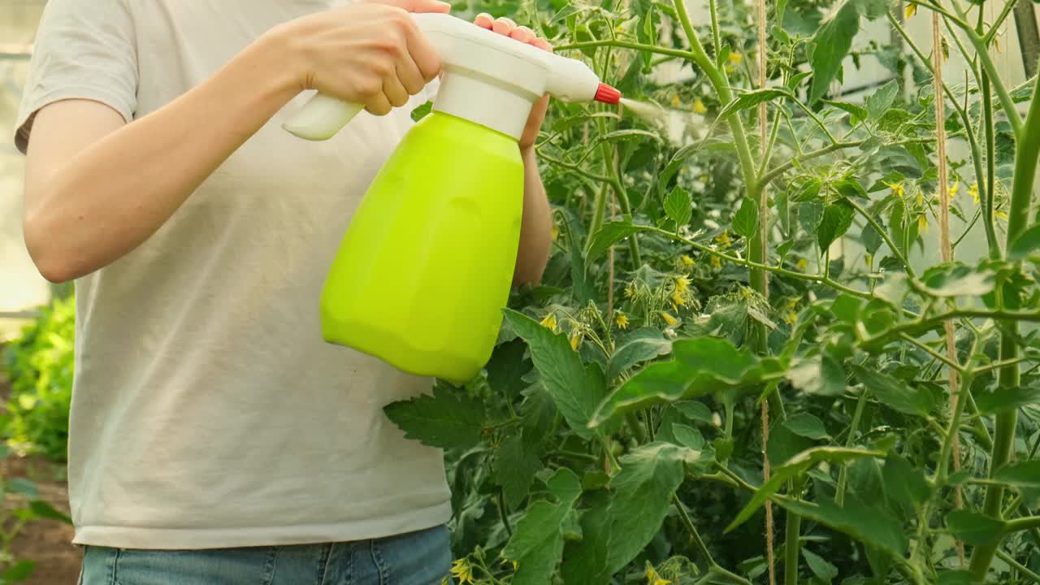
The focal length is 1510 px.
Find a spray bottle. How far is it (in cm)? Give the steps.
Position in the image: (443, 204)
Edge pixels: (387, 360), (502, 36)
Apparent span = sqrt((502 - 387)^2 + (360 - 36)^2) = 344 px
Physical span ≈ 28.5 cm
Distance from the camera = focal length * physical span / apparent span = 1510 * 28.5 / 344 = 125.1 cm
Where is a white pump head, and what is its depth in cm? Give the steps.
Position in the image: (476, 82)
Edge pixels: (283, 126), (613, 88)
Apparent span = sqrt((613 - 283)^2 + (126 - 88)^2) = 332 px
Physical span ≈ 27.5 cm
Distance from the camera = focal length * physical span / apparent span = 1510 * 27.5 / 332 = 125.1 cm
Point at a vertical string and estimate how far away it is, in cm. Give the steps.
Position in the image: (944, 225)
Edge pixels: (936, 13), (961, 562)
Apparent span = sqrt((961 - 936)^2 + (562 - 13)^2) = 550 px
Physical span ≈ 43.5 cm
Distance from the camera = focal length * physical span / apparent span = 1510 * 43.5 / 550 = 119.4 cm
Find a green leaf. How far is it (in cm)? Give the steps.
Position in the image: (684, 374)
Edge pixels: (593, 417), (751, 354)
Apparent span = sqrt((751 - 593)^2 + (417 - 354)^2) = 170 px
Physical span ≈ 10.9 cm
Distance from the camera = focal length * physical span / apparent span = 1510 * 10.9 / 170 = 96.8 cm
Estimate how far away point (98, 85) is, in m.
1.333
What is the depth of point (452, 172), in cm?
123.9
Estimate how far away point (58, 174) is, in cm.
126.1
